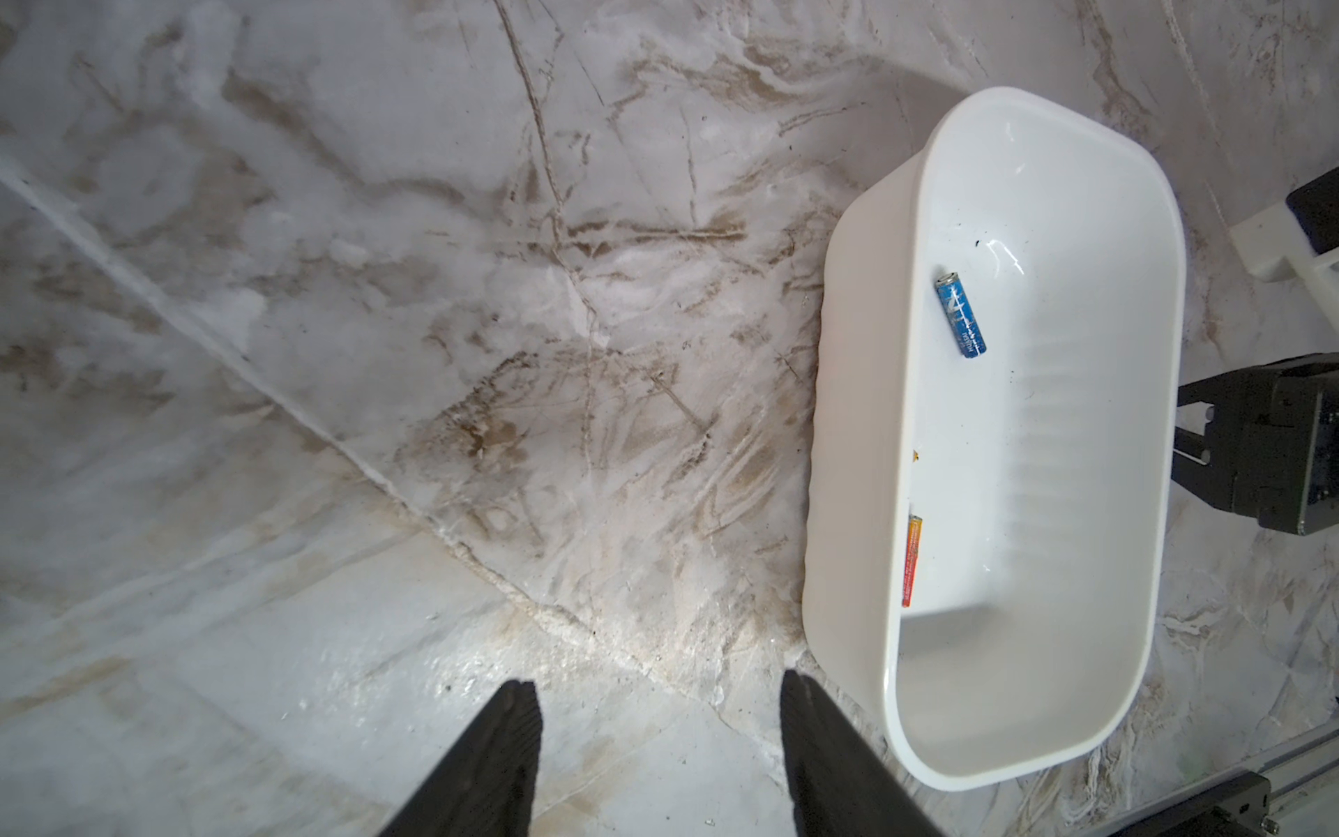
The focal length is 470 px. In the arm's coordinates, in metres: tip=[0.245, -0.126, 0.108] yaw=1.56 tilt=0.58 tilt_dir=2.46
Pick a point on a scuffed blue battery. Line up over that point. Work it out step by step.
Scuffed blue battery: at (955, 303)
Going straight down, the gripper lands at: (568, 566)
Offset right in the image ~ 0.196 m
Offset up in the image ~ 0.111 m
Image right, in the arm's axes = (cos(yaw), sin(yaw)) = (cos(1.56), sin(1.56)) = (0.011, 1.000)
Image up, in the arm's axes = (-sin(yaw), cos(yaw)) = (-1.000, 0.011)
Move = offset right * image right + offset up * image up = 0.196 * (0.011, 1.000) + 0.111 * (-1.000, 0.011) = (-0.109, 0.197) m
New position = tip + move = (0.245, -0.126) + (-0.109, 0.197) = (0.136, 0.071) m
Length of the move = sqrt((-0.109)**2 + 0.197**2) = 0.225 m
Lined up already (within 0.02 m)? 0.225 >= 0.02, so no
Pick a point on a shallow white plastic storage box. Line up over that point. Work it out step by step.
Shallow white plastic storage box: at (1015, 446)
Going straight down, the gripper lands at: (568, 566)
Offset right in the image ~ 0.248 m
Offset up in the image ~ 0.042 m
Image right, in the arm's axes = (cos(yaw), sin(yaw)) = (cos(1.56), sin(1.56)) = (0.011, 1.000)
Image up, in the arm's axes = (-sin(yaw), cos(yaw)) = (-1.000, 0.011)
Move = offset right * image right + offset up * image up = 0.248 * (0.011, 1.000) + 0.042 * (-1.000, 0.011) = (-0.039, 0.248) m
New position = tip + move = (0.245, -0.126) + (-0.039, 0.248) = (0.206, 0.122) m
Length of the move = sqrt((-0.039)**2 + 0.248**2) = 0.251 m
Lined up already (within 0.02 m)? 0.251 >= 0.02, so no
